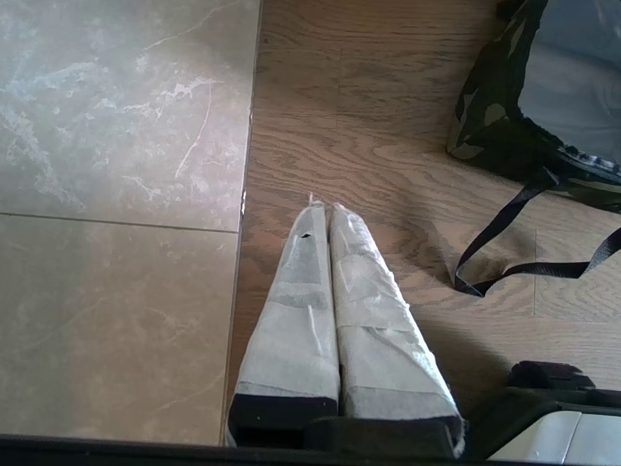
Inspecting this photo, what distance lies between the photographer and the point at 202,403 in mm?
569

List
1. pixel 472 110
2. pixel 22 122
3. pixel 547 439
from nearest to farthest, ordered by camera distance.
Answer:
pixel 547 439
pixel 472 110
pixel 22 122

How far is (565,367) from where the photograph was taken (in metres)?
0.530

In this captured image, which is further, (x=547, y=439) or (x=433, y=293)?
(x=433, y=293)

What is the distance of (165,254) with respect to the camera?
594mm

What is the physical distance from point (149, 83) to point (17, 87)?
20.4 cm

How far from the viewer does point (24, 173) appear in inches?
23.57

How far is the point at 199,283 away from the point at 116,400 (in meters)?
0.199

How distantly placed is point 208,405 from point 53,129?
0.469 meters

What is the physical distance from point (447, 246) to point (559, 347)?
0.214 meters

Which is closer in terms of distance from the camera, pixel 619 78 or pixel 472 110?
pixel 472 110

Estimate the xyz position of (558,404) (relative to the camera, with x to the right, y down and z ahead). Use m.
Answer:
(0.211, 0.146, 0.362)

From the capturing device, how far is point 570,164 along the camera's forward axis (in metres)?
0.484

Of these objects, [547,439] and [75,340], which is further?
[75,340]

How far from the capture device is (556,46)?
0.621 m

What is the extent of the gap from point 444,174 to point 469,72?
0.167 meters

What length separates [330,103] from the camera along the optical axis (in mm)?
638

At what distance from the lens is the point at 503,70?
501mm

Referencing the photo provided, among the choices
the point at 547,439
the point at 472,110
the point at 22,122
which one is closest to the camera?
the point at 547,439

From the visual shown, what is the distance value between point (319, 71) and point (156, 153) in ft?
0.913

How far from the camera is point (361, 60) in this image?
64.9 centimetres

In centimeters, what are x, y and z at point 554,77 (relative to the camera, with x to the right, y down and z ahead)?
(36.5, -23.3, 64.4)

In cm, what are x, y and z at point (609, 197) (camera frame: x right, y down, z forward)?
(38.3, -4.6, 55.2)
